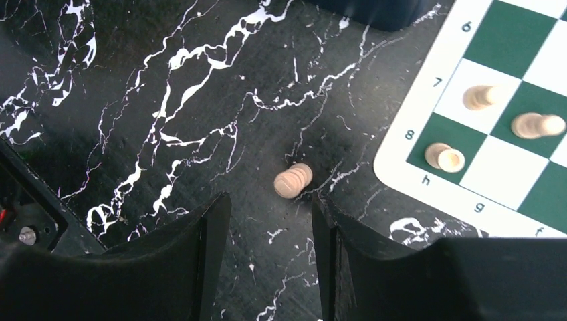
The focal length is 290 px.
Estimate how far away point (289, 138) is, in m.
0.217
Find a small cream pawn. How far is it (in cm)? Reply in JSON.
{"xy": [443, 157], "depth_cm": 16.4}
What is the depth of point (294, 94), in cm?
21.2
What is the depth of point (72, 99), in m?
0.263
